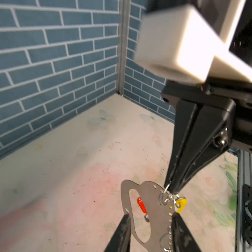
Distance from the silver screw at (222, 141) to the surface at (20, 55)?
528 mm
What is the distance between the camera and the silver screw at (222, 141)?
114 mm
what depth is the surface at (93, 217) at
380 mm
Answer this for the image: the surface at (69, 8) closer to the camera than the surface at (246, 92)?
no
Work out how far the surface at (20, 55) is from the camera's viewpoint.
451 mm
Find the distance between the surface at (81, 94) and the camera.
683 mm
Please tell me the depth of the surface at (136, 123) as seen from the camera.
674 mm
